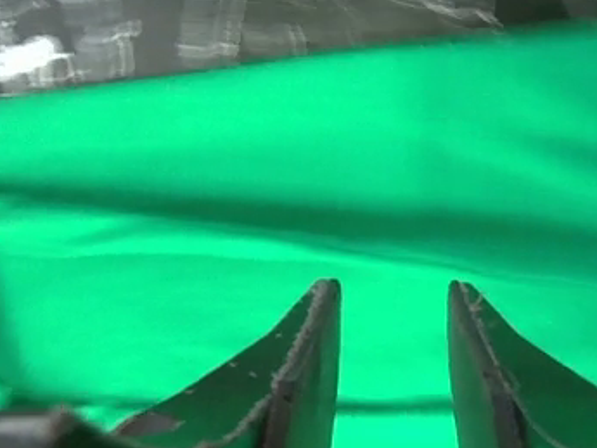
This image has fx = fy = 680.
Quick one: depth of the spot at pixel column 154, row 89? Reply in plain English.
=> It's about 0.277 m away.
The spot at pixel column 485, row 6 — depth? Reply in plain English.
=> About 0.208 m from the camera.
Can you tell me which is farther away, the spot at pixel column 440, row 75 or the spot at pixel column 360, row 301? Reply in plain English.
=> Looks like the spot at pixel column 360, row 301.
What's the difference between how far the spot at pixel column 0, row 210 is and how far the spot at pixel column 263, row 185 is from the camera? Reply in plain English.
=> Around 0.068 m deeper.
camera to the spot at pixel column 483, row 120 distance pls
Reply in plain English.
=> Maybe 0.219 m.
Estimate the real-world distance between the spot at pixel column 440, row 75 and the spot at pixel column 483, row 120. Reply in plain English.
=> About 0.021 m, straight-line.
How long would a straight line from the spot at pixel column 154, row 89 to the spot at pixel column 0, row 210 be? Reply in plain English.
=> I'd say 0.110 m.
